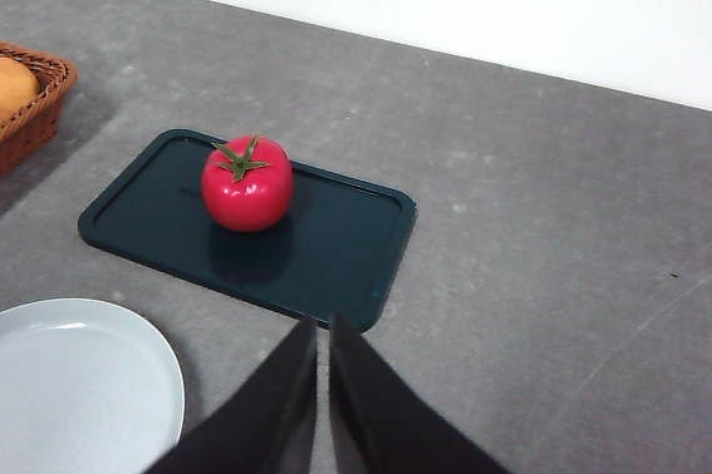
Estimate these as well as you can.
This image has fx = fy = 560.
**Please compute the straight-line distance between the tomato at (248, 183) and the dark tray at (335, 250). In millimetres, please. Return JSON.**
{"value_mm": 96}

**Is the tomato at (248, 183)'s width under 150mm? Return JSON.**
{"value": true}

